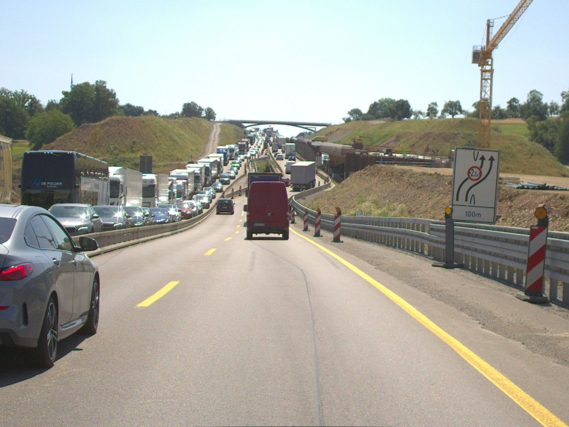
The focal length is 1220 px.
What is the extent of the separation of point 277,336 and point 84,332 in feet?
7.49

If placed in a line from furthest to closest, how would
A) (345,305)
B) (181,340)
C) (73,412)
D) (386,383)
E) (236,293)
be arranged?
(236,293)
(345,305)
(181,340)
(386,383)
(73,412)

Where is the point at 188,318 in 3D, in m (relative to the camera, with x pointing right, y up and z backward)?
(-1.19, -1.29, -15.16)

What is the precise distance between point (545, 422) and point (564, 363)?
10.8 feet

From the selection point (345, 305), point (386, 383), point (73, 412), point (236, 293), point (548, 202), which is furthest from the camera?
point (548, 202)

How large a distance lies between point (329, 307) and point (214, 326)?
3119 millimetres

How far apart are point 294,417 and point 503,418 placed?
146 centimetres

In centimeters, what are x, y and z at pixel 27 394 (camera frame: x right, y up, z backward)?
(-194, -136, -922)

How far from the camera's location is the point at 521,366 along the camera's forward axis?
11297 millimetres

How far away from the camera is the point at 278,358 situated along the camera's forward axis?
454 inches

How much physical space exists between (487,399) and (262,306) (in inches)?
302

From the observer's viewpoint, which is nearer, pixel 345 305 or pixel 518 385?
pixel 518 385

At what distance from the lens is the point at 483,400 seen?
929 cm

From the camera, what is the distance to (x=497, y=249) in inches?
1040

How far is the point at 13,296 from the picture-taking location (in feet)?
29.9

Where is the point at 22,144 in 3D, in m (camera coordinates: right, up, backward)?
(-9.04, 2.37, -42.11)

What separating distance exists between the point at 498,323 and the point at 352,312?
77.5 inches

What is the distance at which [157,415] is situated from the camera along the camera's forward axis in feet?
27.7

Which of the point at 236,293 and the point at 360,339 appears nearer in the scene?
the point at 360,339

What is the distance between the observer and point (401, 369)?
10756mm

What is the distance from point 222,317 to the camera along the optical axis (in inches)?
602

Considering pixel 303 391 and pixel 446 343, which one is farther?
pixel 446 343

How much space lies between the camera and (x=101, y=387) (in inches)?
379
